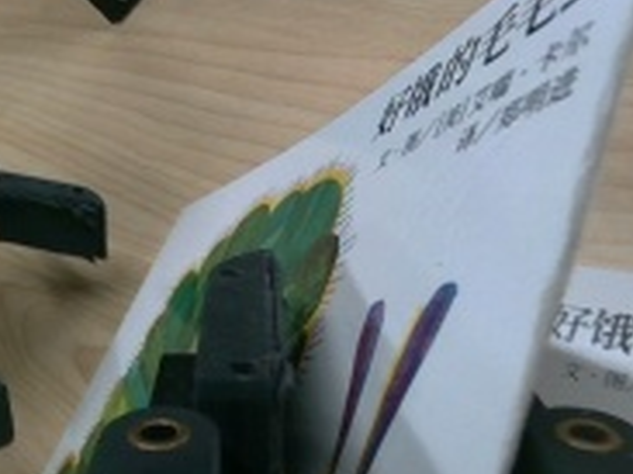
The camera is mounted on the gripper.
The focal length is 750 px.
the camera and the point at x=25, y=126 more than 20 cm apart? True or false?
True.
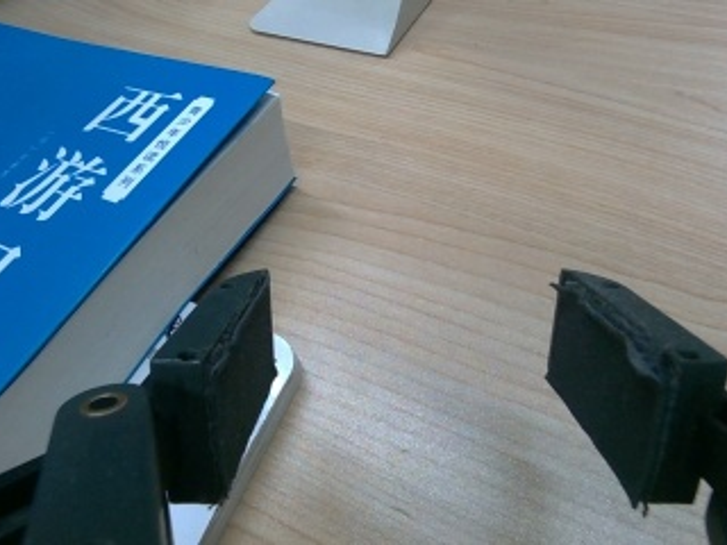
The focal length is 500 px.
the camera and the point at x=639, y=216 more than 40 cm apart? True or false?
False.
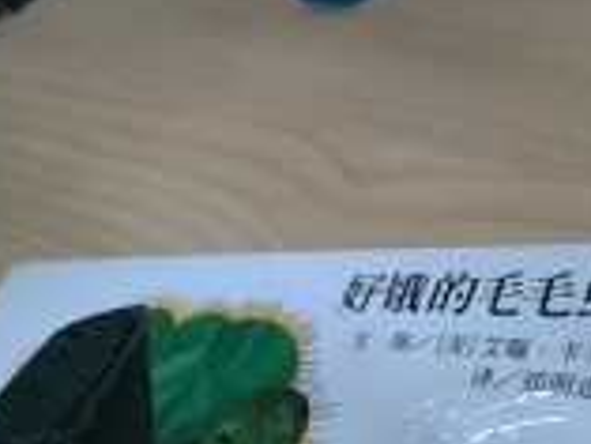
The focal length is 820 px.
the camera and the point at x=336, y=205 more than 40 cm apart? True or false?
False.
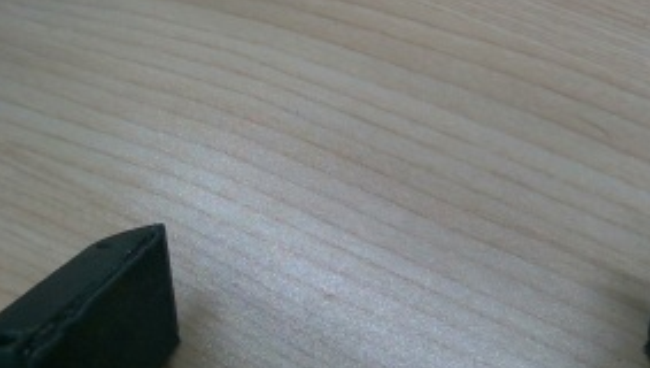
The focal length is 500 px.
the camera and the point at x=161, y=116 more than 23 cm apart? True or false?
False.
